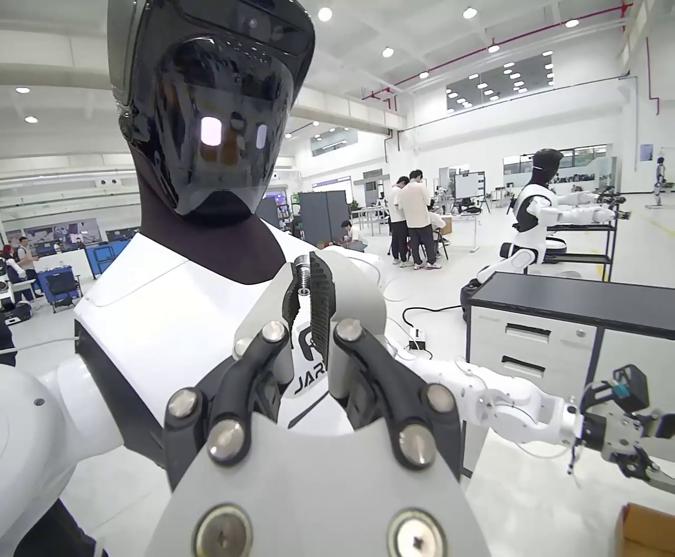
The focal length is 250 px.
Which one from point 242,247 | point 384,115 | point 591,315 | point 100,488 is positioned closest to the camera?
point 242,247

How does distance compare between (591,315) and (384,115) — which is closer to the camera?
(591,315)

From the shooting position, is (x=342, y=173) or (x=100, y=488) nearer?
(x=100, y=488)

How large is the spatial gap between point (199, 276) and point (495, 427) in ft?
1.759

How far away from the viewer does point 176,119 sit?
0.685ft

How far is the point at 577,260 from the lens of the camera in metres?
2.024

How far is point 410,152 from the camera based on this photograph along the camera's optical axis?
6.445 m

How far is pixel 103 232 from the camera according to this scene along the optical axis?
16.330 feet

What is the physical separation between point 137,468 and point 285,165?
5487 mm

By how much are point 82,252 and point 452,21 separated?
7453mm

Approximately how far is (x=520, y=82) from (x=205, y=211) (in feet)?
24.552

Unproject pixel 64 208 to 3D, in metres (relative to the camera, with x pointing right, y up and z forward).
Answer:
(-5.082, 1.206, 4.681)

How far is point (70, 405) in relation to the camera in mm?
195

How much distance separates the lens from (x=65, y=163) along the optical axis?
4.577 metres

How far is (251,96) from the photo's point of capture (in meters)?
0.222

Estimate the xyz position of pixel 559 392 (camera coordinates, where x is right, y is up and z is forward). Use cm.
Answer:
(71.7, -37.3, 72.4)

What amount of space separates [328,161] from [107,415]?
20.900ft

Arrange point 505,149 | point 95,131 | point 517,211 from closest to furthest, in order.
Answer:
point 517,211 < point 95,131 < point 505,149

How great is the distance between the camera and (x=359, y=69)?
4.890 metres

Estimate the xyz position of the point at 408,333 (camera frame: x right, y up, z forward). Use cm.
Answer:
(66.2, -51.5, 204.9)

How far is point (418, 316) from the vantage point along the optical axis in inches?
91.28

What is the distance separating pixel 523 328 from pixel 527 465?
1.292ft
